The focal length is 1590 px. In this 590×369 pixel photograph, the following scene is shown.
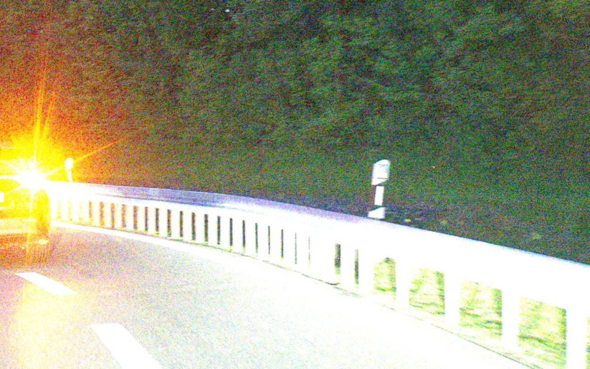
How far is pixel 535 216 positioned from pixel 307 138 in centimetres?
1283

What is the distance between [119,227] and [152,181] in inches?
97.3

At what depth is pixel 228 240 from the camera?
2248 cm

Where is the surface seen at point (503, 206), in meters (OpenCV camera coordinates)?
(2.40, 0.25, 18.32)

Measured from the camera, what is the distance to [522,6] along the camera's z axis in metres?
21.5

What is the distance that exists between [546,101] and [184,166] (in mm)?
11844

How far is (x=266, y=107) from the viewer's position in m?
31.5

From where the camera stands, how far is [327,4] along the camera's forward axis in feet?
98.3

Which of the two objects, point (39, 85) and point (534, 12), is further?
point (39, 85)

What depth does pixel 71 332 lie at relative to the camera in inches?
525

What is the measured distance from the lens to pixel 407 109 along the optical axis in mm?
26378

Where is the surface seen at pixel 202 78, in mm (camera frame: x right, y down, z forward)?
(-2045, -2324, 35043)

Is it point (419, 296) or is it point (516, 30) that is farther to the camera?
point (516, 30)

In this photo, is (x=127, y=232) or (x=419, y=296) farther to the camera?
(x=127, y=232)

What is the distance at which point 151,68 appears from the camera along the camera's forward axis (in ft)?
118

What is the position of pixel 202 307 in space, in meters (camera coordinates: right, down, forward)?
(-0.87, 1.15, 14.94)

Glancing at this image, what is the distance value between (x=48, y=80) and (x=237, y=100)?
1028cm

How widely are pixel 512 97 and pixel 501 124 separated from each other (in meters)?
0.46

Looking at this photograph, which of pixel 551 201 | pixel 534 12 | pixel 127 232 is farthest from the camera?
pixel 127 232

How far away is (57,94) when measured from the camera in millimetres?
40726

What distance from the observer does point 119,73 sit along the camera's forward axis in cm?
3740

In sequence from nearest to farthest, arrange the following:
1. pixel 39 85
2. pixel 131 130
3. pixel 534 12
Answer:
pixel 534 12, pixel 131 130, pixel 39 85

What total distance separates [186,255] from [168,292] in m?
4.88
